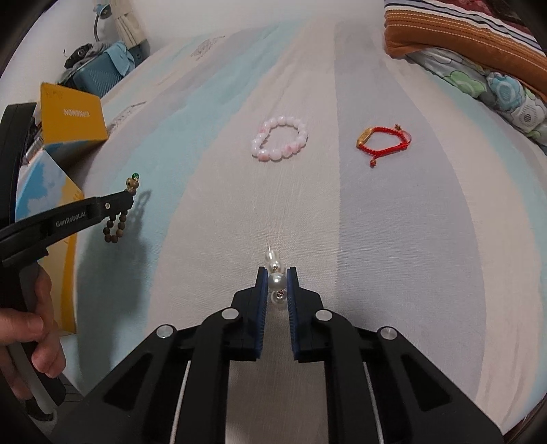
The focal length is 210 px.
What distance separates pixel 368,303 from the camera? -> Approximately 13.3 centimeters
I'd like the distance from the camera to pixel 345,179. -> Approximately 18.9 centimeters
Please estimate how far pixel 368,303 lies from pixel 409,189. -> Approximately 12.0 centimeters
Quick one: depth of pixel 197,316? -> Approximately 14.0 centimeters
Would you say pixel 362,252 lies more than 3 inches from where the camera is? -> Yes
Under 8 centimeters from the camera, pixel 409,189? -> No
